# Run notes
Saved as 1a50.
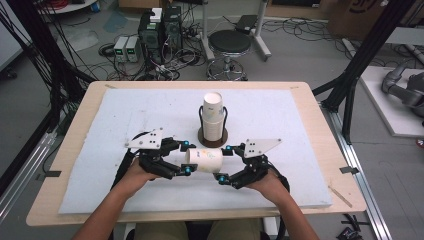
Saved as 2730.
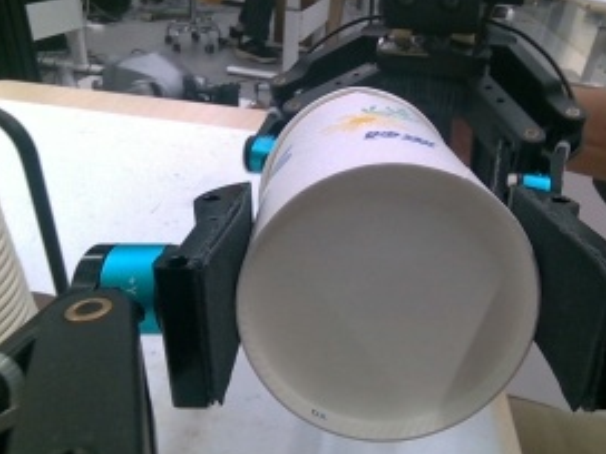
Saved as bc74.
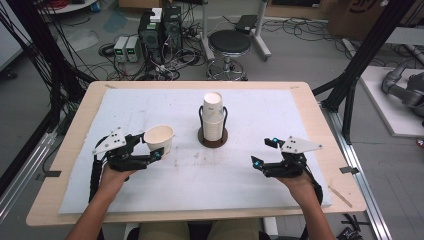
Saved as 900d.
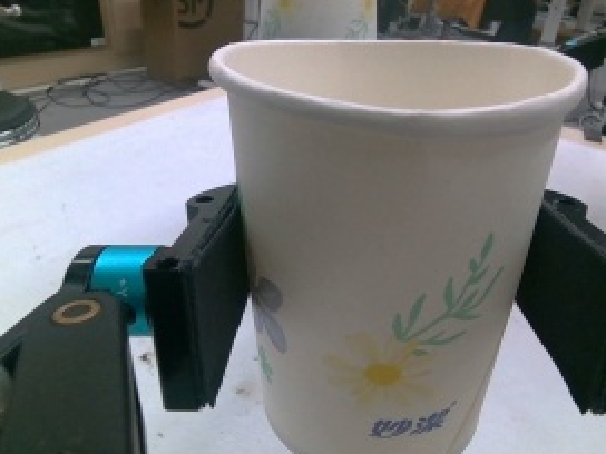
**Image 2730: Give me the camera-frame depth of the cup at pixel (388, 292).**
around 8.7 centimeters

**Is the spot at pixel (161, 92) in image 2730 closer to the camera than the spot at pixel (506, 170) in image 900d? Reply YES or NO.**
NO

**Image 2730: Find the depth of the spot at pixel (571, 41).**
around 328.4 centimeters

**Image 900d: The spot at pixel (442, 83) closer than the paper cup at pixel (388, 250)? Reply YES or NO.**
NO

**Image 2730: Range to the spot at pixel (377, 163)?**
around 8.0 centimeters

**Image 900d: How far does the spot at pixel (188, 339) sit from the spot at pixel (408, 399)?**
around 4.0 centimeters

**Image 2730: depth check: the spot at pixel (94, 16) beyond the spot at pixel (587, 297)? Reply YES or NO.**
YES

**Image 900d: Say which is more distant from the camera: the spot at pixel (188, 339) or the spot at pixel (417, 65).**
the spot at pixel (417, 65)

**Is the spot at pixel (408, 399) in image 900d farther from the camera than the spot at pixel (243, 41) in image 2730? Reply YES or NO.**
NO

